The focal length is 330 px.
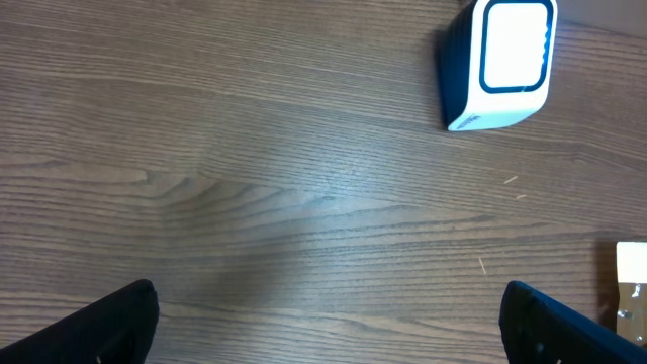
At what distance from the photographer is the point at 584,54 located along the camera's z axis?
1.358 ft

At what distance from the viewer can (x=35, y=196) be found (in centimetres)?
30.4

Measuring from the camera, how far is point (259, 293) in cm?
32.8

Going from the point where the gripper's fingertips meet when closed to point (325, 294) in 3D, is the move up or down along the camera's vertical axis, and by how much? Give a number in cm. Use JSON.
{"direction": "down", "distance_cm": 8.1}

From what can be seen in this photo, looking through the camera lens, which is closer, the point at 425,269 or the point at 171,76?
the point at 171,76

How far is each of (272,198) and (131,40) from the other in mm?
214

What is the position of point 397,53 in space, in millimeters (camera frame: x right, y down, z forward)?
(83, -149, 374)

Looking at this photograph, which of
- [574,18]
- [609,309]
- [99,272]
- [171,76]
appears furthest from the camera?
[574,18]

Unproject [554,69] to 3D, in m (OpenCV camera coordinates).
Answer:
(0.286, -0.142, 0.405)

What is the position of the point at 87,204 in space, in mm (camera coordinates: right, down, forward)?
(-227, 20, 311)

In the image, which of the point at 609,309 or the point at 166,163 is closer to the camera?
the point at 166,163

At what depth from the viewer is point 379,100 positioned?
0.365m

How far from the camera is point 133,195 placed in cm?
31.8

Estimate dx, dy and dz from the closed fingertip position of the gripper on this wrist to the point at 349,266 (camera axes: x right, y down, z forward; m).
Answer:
(0.026, 0.053, 0.249)

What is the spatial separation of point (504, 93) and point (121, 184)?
0.382 m

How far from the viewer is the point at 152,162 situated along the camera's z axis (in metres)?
0.323

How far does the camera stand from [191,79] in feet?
1.102

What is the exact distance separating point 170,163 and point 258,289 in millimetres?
154

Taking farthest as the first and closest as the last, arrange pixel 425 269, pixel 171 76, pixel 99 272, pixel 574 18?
pixel 574 18
pixel 425 269
pixel 171 76
pixel 99 272

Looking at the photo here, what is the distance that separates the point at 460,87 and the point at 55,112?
397 millimetres

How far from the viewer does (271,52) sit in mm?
351

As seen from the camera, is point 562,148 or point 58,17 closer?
point 58,17

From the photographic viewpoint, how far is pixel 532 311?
0.076 metres

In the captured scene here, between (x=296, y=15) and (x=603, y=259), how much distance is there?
461 millimetres

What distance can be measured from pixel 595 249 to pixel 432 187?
0.731 feet

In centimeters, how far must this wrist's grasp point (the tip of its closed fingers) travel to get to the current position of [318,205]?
25.0

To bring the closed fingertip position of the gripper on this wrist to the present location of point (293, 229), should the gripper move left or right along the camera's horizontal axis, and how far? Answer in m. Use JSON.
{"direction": "left", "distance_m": 0.032}
